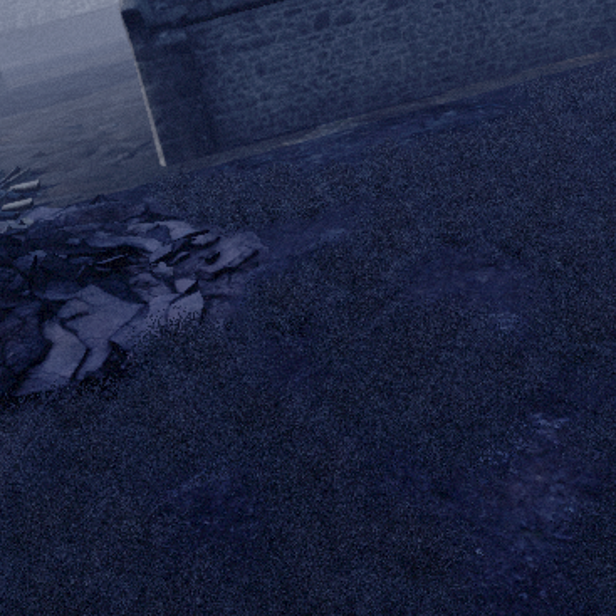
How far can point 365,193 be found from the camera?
30.1 ft

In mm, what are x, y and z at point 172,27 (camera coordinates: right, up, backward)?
(-3067, 6099, -12353)

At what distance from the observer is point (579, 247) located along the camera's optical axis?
20.7ft

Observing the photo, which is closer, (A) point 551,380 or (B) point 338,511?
(B) point 338,511

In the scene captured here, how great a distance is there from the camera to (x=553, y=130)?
934cm

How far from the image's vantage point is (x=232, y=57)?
43.0 ft

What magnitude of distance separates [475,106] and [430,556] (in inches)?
459

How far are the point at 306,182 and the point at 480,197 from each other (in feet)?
11.0

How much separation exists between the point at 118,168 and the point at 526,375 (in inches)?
487

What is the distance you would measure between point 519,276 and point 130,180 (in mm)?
9612

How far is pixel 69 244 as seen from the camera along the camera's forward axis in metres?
8.38

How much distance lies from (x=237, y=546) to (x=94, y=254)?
6.07 meters

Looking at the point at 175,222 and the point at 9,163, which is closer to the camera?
the point at 175,222

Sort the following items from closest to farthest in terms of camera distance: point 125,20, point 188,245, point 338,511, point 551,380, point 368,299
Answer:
point 338,511 → point 551,380 → point 368,299 → point 188,245 → point 125,20

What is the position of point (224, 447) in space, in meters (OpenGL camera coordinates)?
(-0.74, -1.23, -4.55)

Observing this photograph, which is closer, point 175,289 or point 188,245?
point 175,289

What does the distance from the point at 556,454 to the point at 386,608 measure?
201 cm

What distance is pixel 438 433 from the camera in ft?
14.8

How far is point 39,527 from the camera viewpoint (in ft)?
13.0

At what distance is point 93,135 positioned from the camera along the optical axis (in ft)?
60.5

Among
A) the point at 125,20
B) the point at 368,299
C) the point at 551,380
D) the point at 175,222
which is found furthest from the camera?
the point at 125,20

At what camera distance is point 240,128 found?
13.9 meters

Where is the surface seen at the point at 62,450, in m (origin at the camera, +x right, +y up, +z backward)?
(-2.44, -1.42, -4.98)
